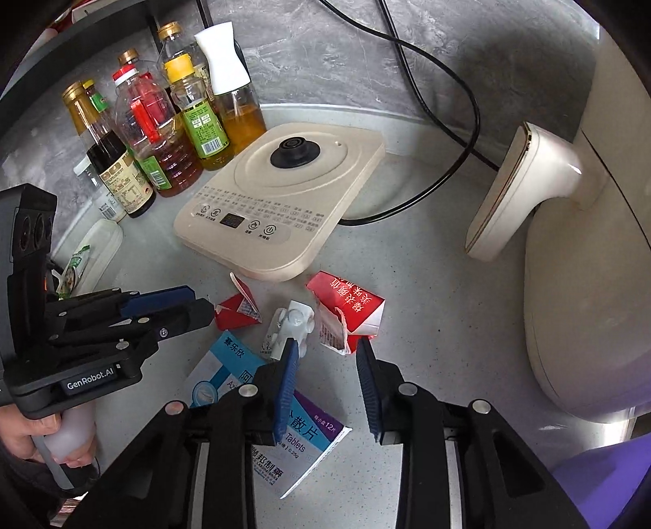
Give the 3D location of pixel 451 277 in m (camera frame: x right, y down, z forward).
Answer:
(0.103, -0.002, 0.185)

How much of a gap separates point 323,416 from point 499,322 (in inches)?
5.83

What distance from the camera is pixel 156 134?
0.23 meters

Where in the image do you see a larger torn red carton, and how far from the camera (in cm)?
(350, 307), 17.1 cm

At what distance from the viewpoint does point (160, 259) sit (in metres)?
0.24

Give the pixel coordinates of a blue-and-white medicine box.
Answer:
[240, 379]

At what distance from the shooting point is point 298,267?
0.18 metres

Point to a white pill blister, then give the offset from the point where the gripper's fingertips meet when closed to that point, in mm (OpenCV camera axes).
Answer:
(291, 326), offset (-23, -6, 30)

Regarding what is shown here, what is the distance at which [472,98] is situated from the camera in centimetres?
13.7

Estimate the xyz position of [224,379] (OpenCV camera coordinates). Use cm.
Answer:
(-6.7, 6.6, 14.6)

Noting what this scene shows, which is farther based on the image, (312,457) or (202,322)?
(202,322)

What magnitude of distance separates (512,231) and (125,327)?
231 millimetres

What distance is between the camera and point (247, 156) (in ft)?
0.89

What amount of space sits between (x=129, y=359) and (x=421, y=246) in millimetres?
219

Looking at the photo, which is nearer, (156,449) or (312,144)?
(156,449)

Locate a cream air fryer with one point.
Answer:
(578, 244)

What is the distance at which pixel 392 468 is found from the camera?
0.12 metres

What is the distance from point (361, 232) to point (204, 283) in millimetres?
153

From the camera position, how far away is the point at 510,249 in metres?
0.19

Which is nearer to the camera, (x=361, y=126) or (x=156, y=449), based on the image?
(x=156, y=449)

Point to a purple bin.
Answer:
(610, 484)

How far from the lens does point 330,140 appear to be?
0.865 feet
